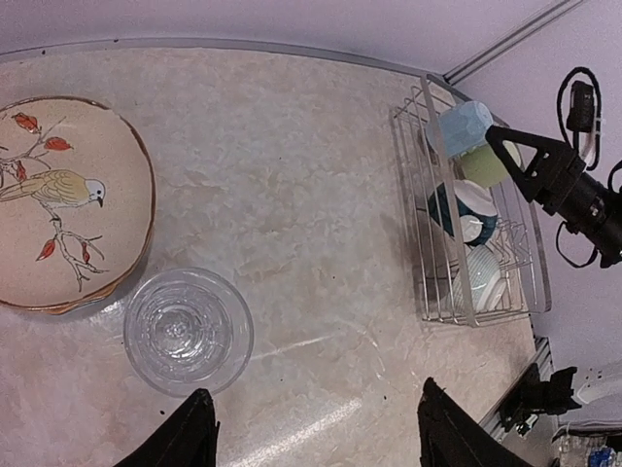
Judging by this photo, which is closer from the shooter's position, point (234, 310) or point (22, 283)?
point (22, 283)

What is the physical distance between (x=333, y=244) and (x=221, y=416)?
25.1cm

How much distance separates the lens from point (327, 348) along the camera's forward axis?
0.40 metres

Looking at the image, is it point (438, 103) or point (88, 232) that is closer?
point (88, 232)

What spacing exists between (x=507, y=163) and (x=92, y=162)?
39.0 cm

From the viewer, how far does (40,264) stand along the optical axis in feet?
0.70

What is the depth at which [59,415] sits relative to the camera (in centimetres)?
22.9

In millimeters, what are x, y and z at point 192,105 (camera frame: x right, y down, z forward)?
(-148, -160, 389)

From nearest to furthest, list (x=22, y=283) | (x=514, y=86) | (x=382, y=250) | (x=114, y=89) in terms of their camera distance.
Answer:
(x=22, y=283), (x=114, y=89), (x=382, y=250), (x=514, y=86)

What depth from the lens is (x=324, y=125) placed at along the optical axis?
0.49 meters

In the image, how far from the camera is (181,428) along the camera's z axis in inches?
2.76

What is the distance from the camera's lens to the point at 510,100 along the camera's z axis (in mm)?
710

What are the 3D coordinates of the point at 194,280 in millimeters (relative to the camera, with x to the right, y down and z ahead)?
(-121, 48, 340)

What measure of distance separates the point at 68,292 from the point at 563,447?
1183 mm

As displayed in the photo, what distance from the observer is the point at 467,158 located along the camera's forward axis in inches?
24.02

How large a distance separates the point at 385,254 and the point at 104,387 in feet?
1.29

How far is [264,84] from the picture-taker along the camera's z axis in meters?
0.46
